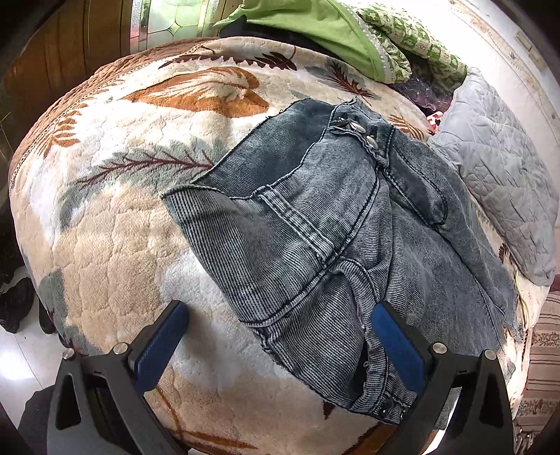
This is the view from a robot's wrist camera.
The camera depth at pixel 358,295 is 114 mm.
In camera coordinates, pixel 398,331 has a depth of 79 mm.
From the viewpoint of this photo, pixel 98,252 is 99 mm away.
The range from the camera to pixel 159,217 is 118 mm.
Pixel 120,205 and pixel 159,217 sit about 32 mm from each other.
Pixel 144,209 sits 117 mm from the camera.
The vector from pixel 144,209 to pixel 358,295 has a length of 142 mm.
The estimated depth of pixel 209,182 from the camera is 129 mm.
